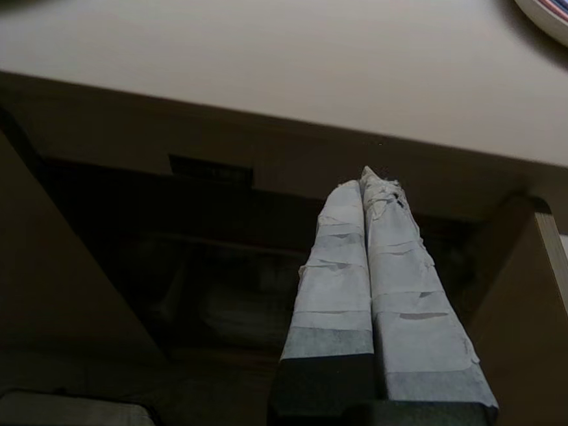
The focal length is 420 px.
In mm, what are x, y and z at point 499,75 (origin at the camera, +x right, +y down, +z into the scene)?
(168, -108, 309)

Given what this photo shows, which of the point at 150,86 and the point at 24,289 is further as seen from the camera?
the point at 24,289

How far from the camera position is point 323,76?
0.962ft

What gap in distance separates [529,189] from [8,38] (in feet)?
1.219

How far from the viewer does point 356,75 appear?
297 millimetres

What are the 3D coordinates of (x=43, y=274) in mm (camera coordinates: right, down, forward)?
(-296, 76, 549)

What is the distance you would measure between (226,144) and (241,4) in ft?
0.369

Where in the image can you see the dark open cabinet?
(170, 271)

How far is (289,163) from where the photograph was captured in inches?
12.25

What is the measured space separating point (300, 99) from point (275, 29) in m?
0.071

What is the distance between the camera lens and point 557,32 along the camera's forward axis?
1.024 ft

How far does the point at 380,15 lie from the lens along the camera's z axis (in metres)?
0.332

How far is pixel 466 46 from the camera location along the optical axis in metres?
0.322

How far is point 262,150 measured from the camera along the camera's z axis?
30.2 centimetres

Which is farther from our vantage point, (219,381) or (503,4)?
(219,381)

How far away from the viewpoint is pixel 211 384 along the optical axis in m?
0.953

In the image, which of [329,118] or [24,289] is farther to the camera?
[24,289]

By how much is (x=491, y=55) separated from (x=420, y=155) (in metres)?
0.119
